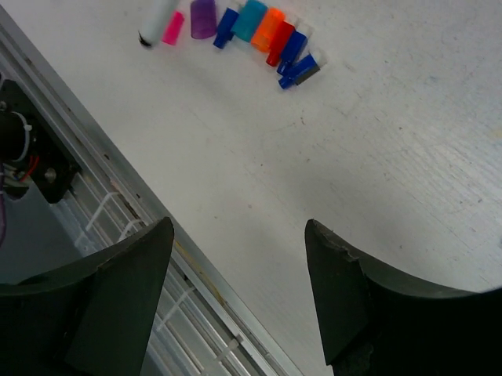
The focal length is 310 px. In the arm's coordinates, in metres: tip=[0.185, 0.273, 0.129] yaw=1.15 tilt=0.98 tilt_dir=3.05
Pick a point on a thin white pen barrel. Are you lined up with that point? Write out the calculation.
Thin white pen barrel: at (149, 35)
Spot straight below the gripper: (304, 214)
Gap right in the picture ~ -0.031 m
Gap up in the picture ~ 0.087 m
Picture right, in the arm's axes = (cos(yaw), sin(yaw)) = (cos(1.15), sin(1.15)) = (0.408, 0.913)
Picture up, in the arm's axes = (-sin(yaw), cos(yaw)) = (-0.913, 0.408)
Move = gap right * picture right + gap up * picture up = -0.031 * (0.408, 0.913) + 0.087 * (-0.913, 0.408) = (-0.092, 0.007) m
New position = tip + move = (0.185, 0.273) + (-0.092, 0.007) = (0.093, 0.280) m
Distance to move = sqrt((-0.092)**2 + 0.007**2) = 0.092 m
Lined up (within 0.02 m)? 0.092 >= 0.02, so no
